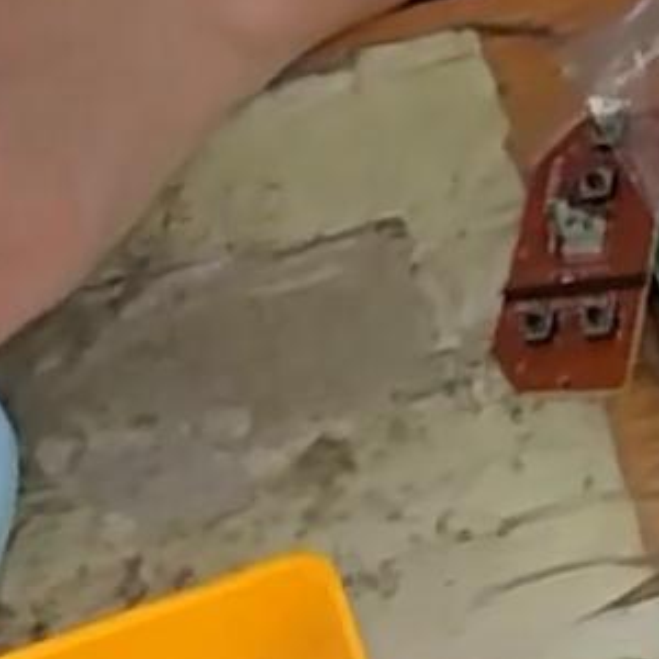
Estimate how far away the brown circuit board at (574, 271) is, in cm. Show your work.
Endpoints: (588, 117), (533, 393)
Physical span: about 5.1 cm
Span in the image = sqrt((588 - 533)^2 + (393 - 117)^2) = 281 px
Focal length: about 1590 px
Distance from the camera = focal length * physical span / span in the image = 1590 * 5.1 / 281 = 28.9 cm
